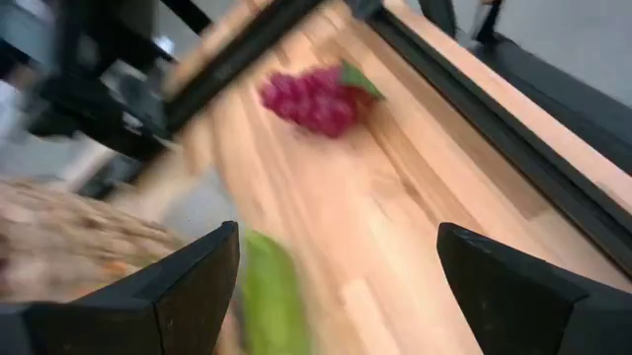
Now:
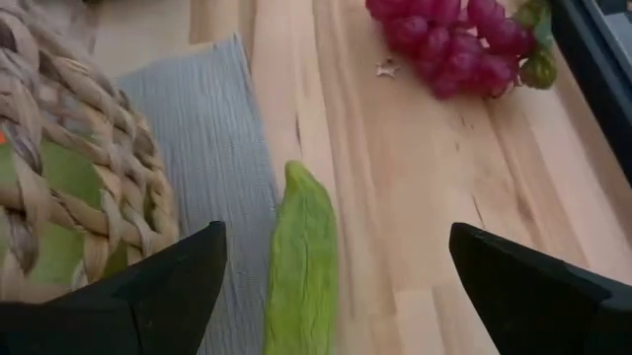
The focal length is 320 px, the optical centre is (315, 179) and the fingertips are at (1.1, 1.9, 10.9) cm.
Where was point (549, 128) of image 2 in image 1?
[410, 120]
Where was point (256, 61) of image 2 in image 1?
[226, 170]
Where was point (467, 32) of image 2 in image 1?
[317, 94]
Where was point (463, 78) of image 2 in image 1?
[332, 121]
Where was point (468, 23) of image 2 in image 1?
[315, 89]
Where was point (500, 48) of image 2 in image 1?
[339, 94]
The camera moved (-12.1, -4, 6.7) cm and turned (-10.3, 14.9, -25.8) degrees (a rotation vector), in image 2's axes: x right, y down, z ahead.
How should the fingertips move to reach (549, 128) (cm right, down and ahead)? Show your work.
Same point in image 1: (410, 120)
Lens distortion: small
Without the rotation = (410, 120) rotated by (10.3, -14.9, 25.8) degrees = (357, 94)
Parallax in x = 357 - 549 = -192 px
Pixels from centre = 357 - 315 = 42 px
Depth = (focal length * move right - pixels from centre * move ahead) / parallax = (320 * (-12.1) - 42 * 6.7) / (-192) = (-3872 - 281.4) / (-192) = -4153.4 / (-192) = 21.6 cm
Right of the camera ~ 16.0 cm
Down from the camera ~ -3.5 cm
Offset = (right, down, depth) - fingertips = (16.0, -3.5, 21.6) - (1.1, 1.9, 10.9) = (14.9, -5.4, 10.7) cm
Is that point where the fingertips would close? no
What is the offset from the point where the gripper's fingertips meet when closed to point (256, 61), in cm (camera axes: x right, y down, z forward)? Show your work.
Same point in image 1: (226, 170)
Lens distortion: small
Without the rotation = (226, 170) rotated by (10.3, -14.9, 25.8) degrees = (154, 44)
Parallax in x = 154 - 256 = -102 px
Pixels from centre = 154 - 315 = -161 px
Depth = (focal length * move right - pixels from centre * move ahead) / parallax = (320 * (-12.1) - (-161) * 6.7) / (-102) = (-3872 - (-1078.7)) / (-102) = -2793.3 / (-102) = 27.4 cm
Right of the camera = (x - centre x) * depth / focal length = (256 - 315) * 27.4 / 320 = -5.1 cm
Down from the camera = (y - centre y) * depth / focal length = (61 - 179) * 27.4 / 320 = -10.1 cm
Offset = (right, down, depth) - fingertips = (-5.1, -10.1, 27.4) - (1.1, 1.9, 10.9) = (-6.2, -12.0, 16.5) cm
Is that point where the fingertips would close? no
